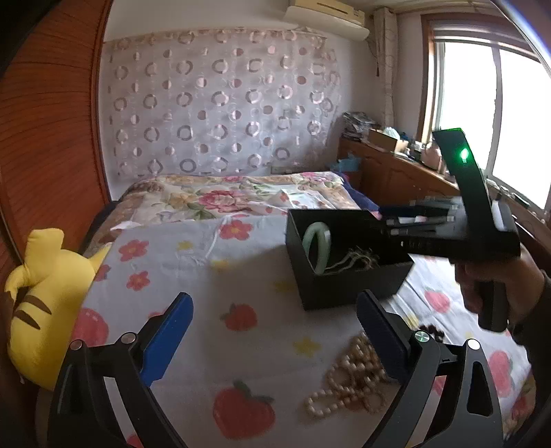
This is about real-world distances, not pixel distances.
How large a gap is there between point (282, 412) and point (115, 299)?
216 millimetres

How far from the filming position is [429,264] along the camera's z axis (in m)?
0.283

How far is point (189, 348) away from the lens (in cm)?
16.3

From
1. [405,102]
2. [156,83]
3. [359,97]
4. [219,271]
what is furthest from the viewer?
[359,97]

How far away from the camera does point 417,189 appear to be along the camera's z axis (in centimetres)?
123.9

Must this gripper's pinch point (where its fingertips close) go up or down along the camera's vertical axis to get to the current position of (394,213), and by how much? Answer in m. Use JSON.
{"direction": "up", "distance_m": 0.060}

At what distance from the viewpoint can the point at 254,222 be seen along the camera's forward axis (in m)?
0.351

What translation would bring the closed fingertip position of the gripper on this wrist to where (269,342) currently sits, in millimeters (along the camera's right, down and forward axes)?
(-5, 65, 48)

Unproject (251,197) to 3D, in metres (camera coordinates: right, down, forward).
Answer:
(-0.123, -0.191, 1.072)

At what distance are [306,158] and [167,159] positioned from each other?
1358mm

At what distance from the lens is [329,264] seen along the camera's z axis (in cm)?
27.3

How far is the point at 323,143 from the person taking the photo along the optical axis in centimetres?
199.6

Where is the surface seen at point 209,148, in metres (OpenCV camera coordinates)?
(-0.605, -0.792, 1.761)

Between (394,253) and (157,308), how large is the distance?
280 mm

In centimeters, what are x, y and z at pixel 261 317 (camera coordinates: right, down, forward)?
(-1.3, 8.3, 20.1)

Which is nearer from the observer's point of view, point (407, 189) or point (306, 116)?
point (407, 189)

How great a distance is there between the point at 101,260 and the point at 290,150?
189.1 centimetres

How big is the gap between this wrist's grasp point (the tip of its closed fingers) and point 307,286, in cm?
7.7

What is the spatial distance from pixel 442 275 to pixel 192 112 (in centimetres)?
197.2

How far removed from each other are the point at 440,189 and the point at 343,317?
4.472 feet

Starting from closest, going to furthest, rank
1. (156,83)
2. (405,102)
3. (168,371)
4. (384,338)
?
1. (384,338)
2. (168,371)
3. (156,83)
4. (405,102)

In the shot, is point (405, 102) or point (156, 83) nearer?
point (156, 83)

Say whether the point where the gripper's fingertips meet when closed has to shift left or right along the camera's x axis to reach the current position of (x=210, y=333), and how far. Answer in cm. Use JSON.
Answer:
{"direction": "left", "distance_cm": 6.1}

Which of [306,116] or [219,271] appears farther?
[306,116]

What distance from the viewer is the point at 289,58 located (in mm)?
1444

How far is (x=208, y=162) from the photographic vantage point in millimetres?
1834

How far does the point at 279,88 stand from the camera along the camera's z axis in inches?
63.29
